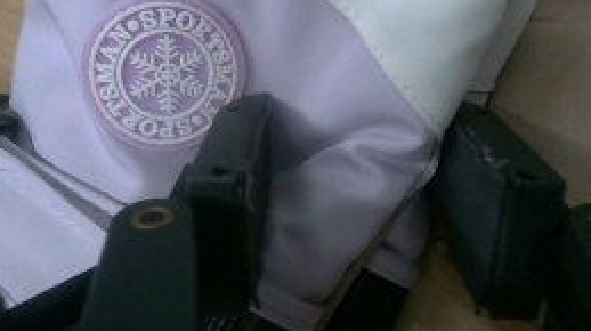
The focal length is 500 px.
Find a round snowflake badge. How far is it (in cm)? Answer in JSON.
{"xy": [163, 62], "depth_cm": 9.9}
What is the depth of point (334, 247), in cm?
8.5
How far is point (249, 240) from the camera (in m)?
0.073
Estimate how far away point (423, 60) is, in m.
0.084
